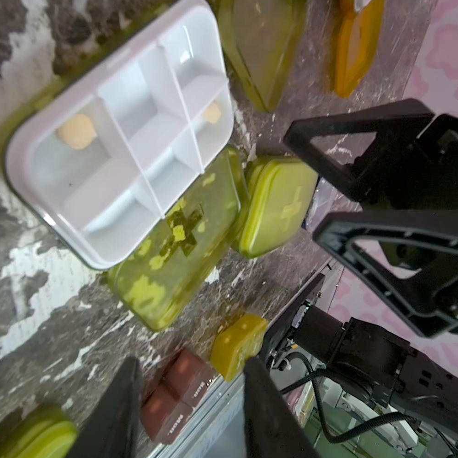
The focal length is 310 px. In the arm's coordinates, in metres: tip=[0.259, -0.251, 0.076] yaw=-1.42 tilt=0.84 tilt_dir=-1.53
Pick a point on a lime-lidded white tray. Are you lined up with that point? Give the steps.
Lime-lidded white tray: pixel (102, 191)
Spot straight below the gripper: (76, 266)
Offset right in the image ≈ 0.009 m
Offset up in the image ≈ 0.037 m
Image right, in the arm's axes = (cos(yaw), sin(yaw)) = (cos(-1.42), sin(-1.42)) = (0.150, -0.989)
Image up, in the arm's axes = (-sin(yaw), cos(yaw)) = (0.989, 0.150)
Move = offset right × image right + offset up × image up = 0.009 × (0.150, -0.989) + 0.037 × (0.989, 0.150) = (0.038, -0.003) m
Goal = tip + move = (0.259, -0.251) + (0.038, -0.003) = (0.297, -0.254) m
Length of the move = √(0.038² + (-0.003)²) = 0.038 m
Lined up (within 0.02 m)? 0.038 ≥ 0.02, so no
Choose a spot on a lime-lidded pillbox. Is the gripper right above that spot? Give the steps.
Lime-lidded pillbox: pixel (157, 280)
Spot straight below the gripper: (76, 266)
Offset right in the image ≈ 0.043 m
Offset up in the image ≈ -0.041 m
Image right, in the arm's axes = (cos(yaw), sin(yaw)) = (cos(-1.42), sin(-1.42)) = (0.150, -0.989)
Image up, in the arm's axes = (-sin(yaw), cos(yaw)) = (0.989, 0.150)
Move = offset right × image right + offset up × image up = 0.043 × (0.150, -0.989) + (-0.041) × (0.989, 0.150) = (-0.034, -0.049) m
Goal = tip + move = (0.259, -0.251) + (-0.034, -0.049) = (0.225, -0.300) m
Length of the move = √((-0.034)² + (-0.049)²) = 0.060 m
Lined up (within 0.02 m)? 0.060 ≥ 0.02, so no
